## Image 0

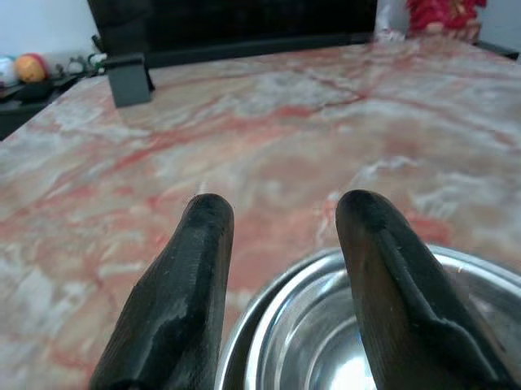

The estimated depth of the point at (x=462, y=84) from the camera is 523 millimeters.
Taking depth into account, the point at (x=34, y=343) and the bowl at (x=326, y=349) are 199 millimeters apart.
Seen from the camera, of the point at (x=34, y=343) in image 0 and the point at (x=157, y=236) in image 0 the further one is the point at (x=157, y=236) in image 0.
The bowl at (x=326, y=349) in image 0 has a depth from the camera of 182 millimeters.
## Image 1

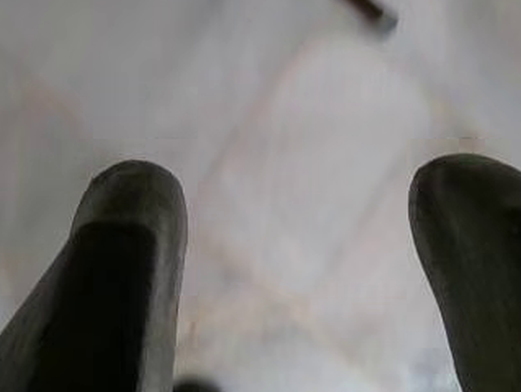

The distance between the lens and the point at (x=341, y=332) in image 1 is 654 millimeters.
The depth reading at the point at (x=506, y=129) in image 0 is 394 millimeters.
